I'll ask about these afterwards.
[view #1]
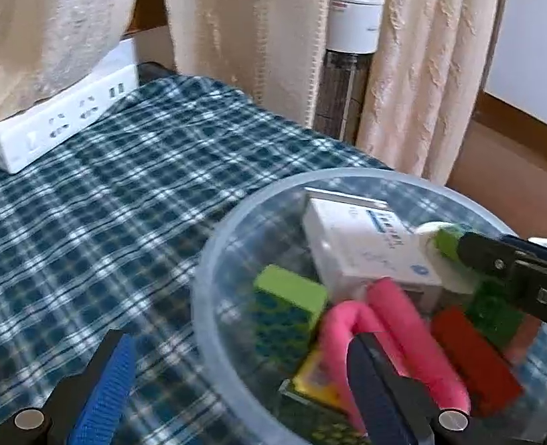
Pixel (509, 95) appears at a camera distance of 210.0 centimeters.
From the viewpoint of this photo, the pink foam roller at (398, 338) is 16.9 centimeters away.
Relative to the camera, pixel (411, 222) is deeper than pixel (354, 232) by 7.1 centimeters.
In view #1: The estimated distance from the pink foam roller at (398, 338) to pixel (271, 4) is 45.2 centimeters.
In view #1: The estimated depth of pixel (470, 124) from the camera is 215.0 centimeters.
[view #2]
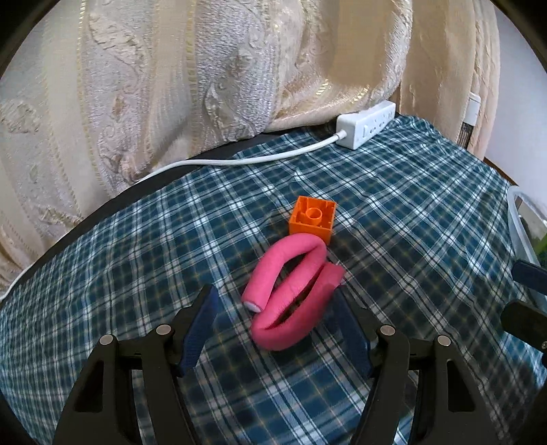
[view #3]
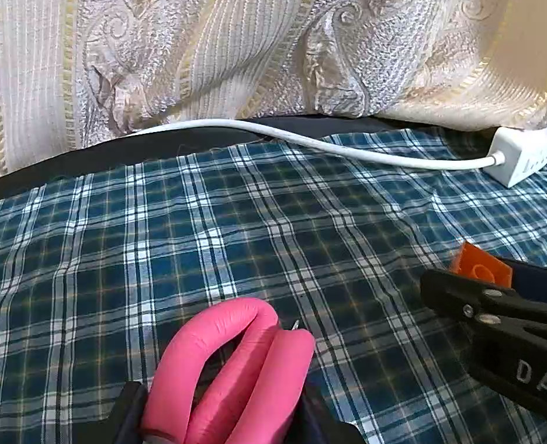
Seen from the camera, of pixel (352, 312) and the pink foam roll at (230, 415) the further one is pixel (352, 312).
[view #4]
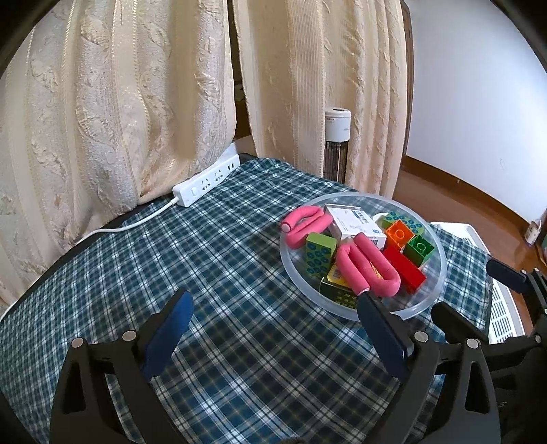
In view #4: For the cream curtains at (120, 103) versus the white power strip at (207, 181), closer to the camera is the cream curtains.
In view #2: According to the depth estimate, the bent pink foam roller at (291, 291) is 12.4 centimeters from the camera.
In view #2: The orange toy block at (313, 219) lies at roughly 15.4 centimeters from the camera.
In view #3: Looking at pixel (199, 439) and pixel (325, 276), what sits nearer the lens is pixel (199, 439).
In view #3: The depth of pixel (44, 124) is 23.3 centimeters.
